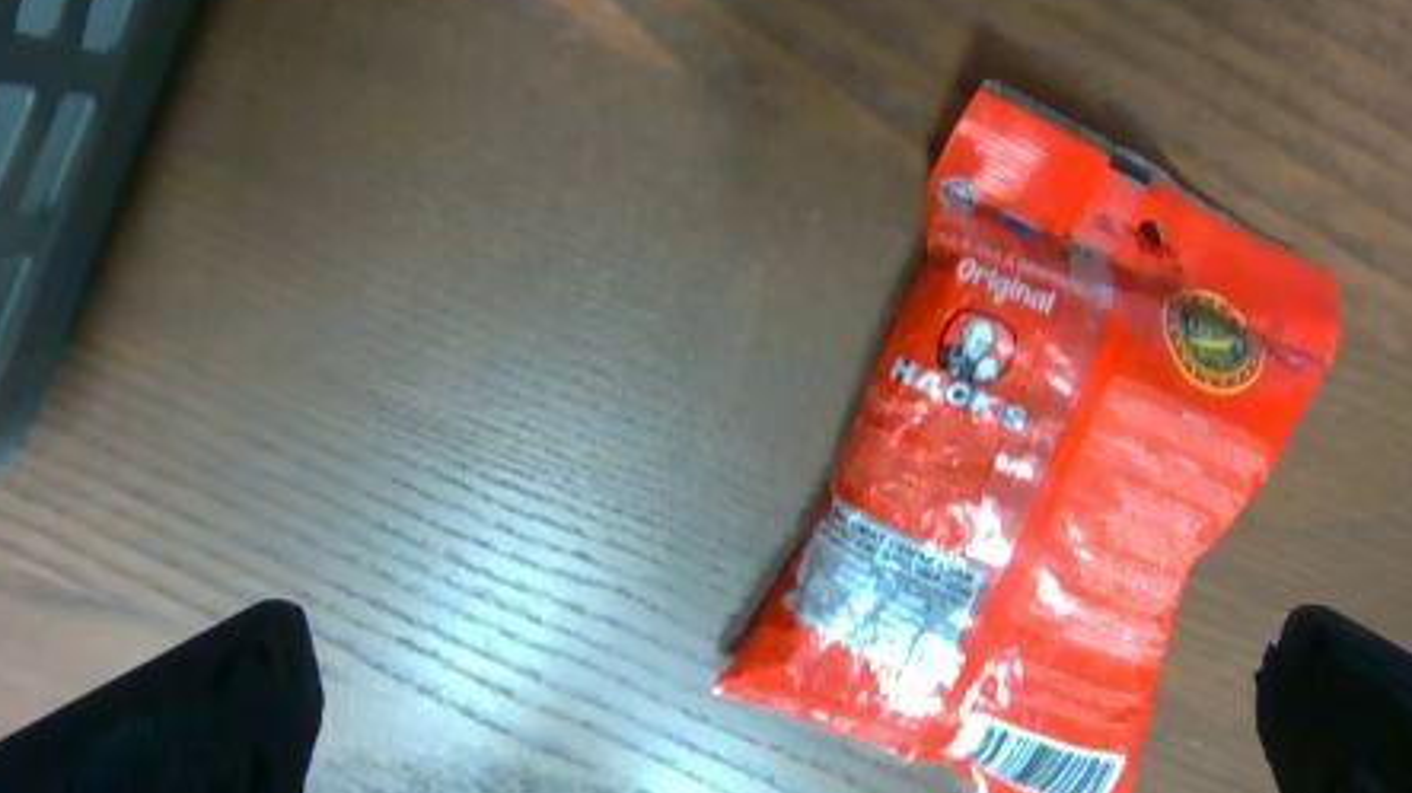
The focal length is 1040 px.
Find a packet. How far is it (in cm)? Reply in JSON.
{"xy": [1110, 339], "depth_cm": 24.3}
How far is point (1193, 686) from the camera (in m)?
0.282
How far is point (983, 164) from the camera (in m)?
0.252
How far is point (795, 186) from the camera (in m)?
0.271
